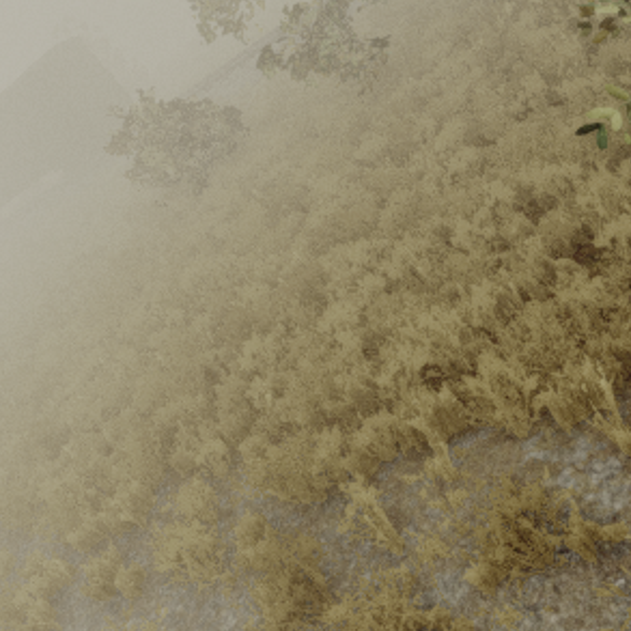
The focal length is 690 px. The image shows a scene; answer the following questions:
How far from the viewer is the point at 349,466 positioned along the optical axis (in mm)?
6133

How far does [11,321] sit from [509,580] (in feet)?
54.3

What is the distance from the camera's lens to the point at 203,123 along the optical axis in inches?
620

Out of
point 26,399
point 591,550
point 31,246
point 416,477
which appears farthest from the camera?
point 31,246

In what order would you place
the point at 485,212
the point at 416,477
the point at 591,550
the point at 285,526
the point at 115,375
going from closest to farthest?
the point at 591,550
the point at 416,477
the point at 285,526
the point at 485,212
the point at 115,375

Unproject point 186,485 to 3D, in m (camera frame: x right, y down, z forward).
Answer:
(-1.48, 1.84, 7.99)

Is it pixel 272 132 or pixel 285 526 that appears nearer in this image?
pixel 285 526

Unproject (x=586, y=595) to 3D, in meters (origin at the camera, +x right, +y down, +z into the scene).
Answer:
(1.55, 1.58, 4.44)

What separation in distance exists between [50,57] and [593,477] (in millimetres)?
27831

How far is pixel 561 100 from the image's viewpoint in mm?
9199

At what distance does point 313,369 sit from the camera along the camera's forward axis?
285 inches

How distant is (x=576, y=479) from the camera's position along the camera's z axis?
5005 mm

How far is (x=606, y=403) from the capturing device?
16.1ft

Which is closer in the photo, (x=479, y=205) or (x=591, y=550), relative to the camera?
(x=591, y=550)

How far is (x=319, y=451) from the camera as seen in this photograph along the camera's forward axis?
19.6 feet

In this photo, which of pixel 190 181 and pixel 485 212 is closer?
pixel 485 212

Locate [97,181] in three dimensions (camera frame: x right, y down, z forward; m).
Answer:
(-8.72, -5.40, 26.40)

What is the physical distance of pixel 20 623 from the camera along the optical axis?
7.38 metres

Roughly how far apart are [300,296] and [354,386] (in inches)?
93.1

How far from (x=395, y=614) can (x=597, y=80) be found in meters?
6.30

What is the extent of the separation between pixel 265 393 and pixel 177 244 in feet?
20.3

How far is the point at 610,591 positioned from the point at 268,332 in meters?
5.50

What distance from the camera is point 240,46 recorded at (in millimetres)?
30760
